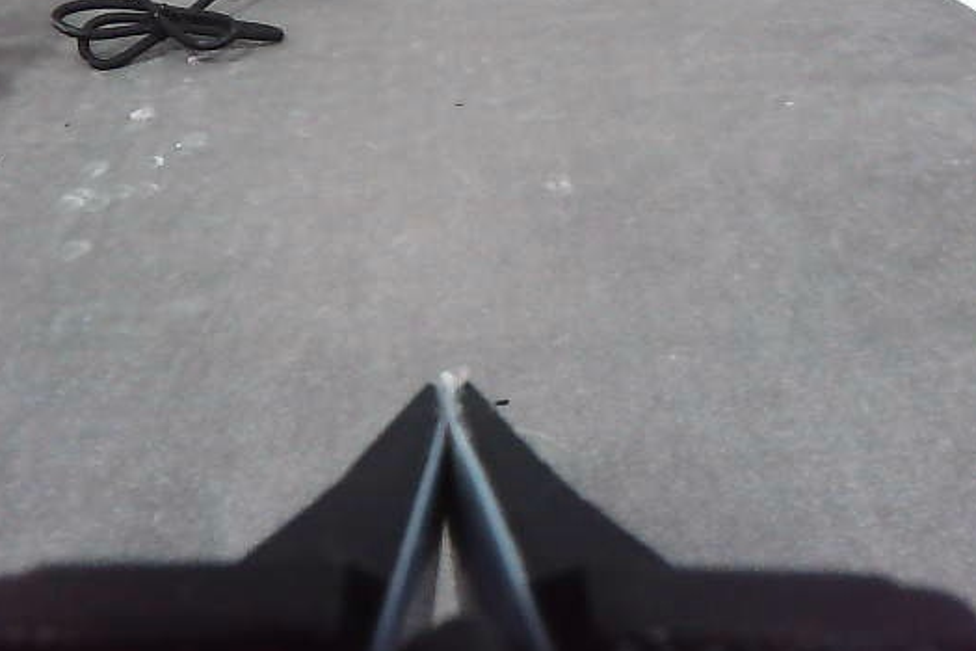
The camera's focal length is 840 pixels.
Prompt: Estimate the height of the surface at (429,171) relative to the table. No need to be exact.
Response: approximately 0 mm

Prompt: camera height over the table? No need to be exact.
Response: approximately 211 mm

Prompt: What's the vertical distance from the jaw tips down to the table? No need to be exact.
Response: approximately 114 mm

